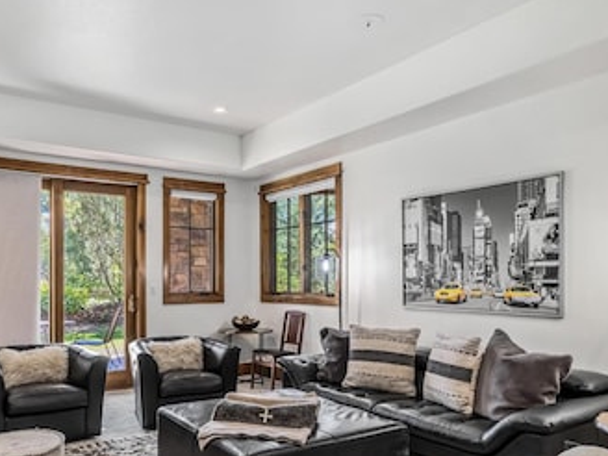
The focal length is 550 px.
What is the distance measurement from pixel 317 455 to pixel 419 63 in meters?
2.91

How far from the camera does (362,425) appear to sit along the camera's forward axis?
278 centimetres

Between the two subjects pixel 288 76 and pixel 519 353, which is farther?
pixel 288 76

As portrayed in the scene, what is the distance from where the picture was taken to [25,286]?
203 inches

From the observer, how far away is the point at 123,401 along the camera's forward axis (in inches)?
204

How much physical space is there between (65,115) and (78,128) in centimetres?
16

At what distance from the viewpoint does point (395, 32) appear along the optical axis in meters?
3.83

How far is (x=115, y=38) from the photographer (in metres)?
3.77

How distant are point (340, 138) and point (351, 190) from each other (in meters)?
0.72

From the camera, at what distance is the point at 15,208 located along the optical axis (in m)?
5.21

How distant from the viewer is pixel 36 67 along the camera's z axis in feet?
13.9

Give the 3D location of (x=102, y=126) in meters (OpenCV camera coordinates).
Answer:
(-2.00, -0.99, 5.37)

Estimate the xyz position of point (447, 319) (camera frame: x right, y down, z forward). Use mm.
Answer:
(1158, 765, 4516)

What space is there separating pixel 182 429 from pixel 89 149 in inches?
134

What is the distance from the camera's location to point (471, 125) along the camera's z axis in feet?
14.8

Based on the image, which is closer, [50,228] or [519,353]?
[519,353]

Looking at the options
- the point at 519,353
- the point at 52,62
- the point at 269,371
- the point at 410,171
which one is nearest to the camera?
the point at 519,353

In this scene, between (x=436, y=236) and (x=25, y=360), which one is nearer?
(x=25, y=360)

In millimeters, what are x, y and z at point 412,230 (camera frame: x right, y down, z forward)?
(927, 44, 4881)

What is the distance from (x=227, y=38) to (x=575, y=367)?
10.5 ft

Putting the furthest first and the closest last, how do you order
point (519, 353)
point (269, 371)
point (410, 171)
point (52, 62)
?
1. point (269, 371)
2. point (410, 171)
3. point (52, 62)
4. point (519, 353)

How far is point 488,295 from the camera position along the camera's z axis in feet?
13.8

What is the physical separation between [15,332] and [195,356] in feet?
6.45
